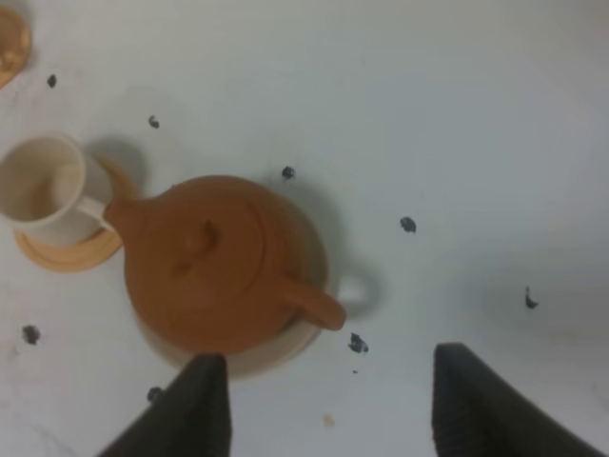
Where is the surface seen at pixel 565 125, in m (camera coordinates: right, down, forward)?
(0.149, -0.060, 0.330)

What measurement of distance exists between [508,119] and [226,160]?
0.167m

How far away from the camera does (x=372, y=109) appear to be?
1.139ft

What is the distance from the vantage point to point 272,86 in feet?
1.183

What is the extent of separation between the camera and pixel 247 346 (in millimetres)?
258

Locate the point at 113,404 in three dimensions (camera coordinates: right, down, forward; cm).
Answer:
(-10.0, 9.1, 30.6)

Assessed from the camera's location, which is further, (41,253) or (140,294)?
(41,253)

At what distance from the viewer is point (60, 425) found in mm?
305

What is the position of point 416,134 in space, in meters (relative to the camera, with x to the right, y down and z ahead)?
(0.066, -0.057, 0.338)

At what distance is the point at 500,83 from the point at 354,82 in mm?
86

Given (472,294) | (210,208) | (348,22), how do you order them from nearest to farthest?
1. (210,208)
2. (472,294)
3. (348,22)

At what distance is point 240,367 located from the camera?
0.984 ft

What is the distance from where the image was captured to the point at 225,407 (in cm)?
11.3

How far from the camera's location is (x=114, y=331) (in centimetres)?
31.9

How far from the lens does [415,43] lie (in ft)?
1.180

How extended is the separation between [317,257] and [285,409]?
0.080 meters

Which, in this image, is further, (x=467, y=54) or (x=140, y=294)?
(x=467, y=54)

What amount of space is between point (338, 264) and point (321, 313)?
64 mm

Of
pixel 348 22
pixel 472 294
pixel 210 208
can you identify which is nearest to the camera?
pixel 210 208

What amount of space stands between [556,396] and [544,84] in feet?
0.582

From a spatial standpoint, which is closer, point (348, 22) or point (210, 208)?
point (210, 208)

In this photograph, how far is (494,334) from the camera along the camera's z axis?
0.970ft

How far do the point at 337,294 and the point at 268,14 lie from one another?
19.4 cm
